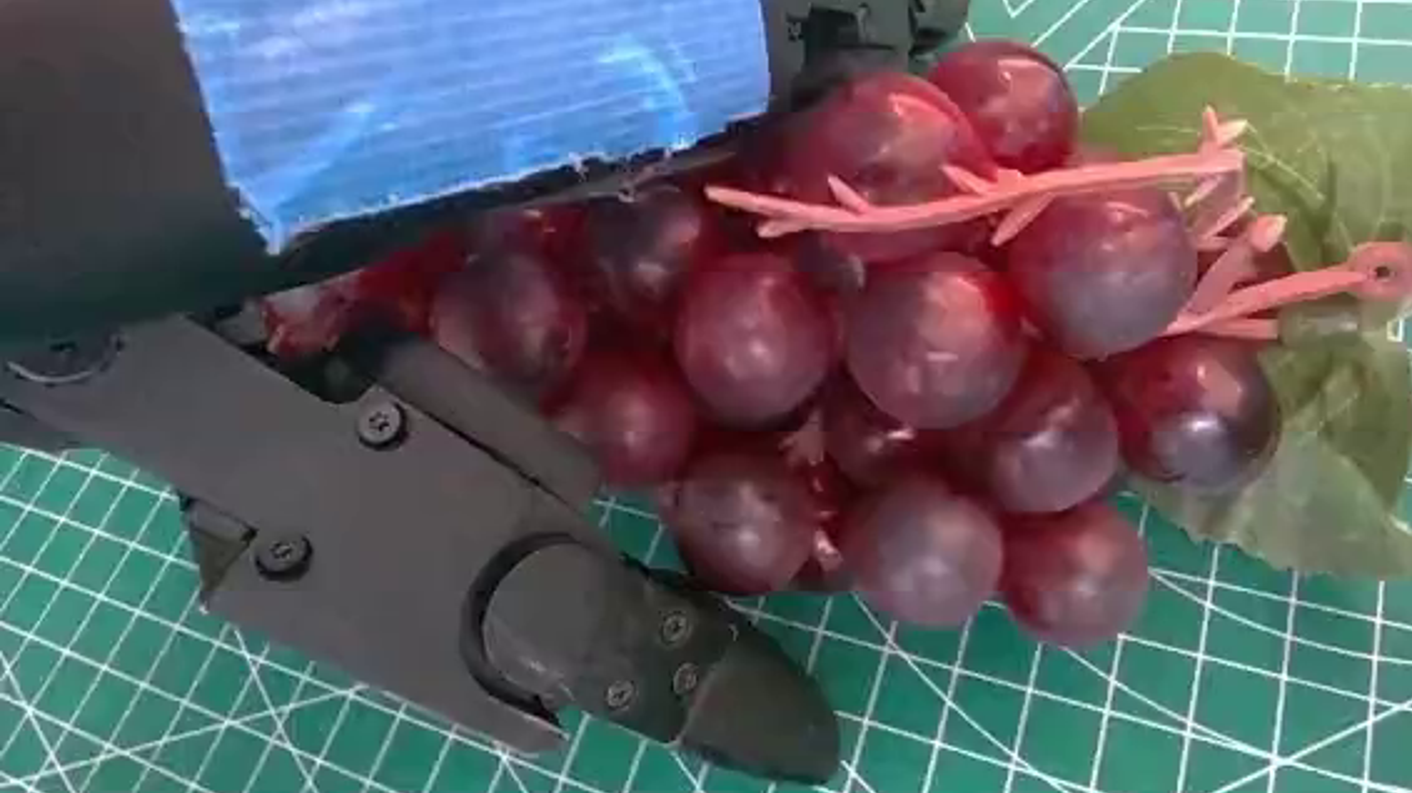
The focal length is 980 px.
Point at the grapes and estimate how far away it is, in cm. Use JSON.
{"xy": [924, 375], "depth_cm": 9.6}
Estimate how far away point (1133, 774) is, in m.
0.12
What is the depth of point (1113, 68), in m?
0.17
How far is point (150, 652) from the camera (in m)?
0.16
